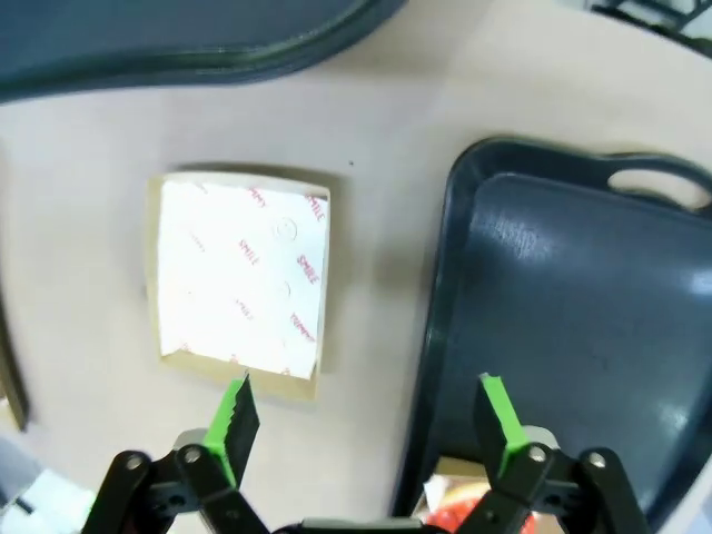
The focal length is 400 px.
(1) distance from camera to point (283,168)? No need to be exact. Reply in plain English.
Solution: About 26 cm.
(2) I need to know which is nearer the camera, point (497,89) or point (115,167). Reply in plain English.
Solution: It's point (497,89).
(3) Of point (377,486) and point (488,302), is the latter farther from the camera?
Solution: no
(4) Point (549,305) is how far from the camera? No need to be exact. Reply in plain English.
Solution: It's about 24 cm away.
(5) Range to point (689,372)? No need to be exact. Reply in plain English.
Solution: I'd say 24 cm.
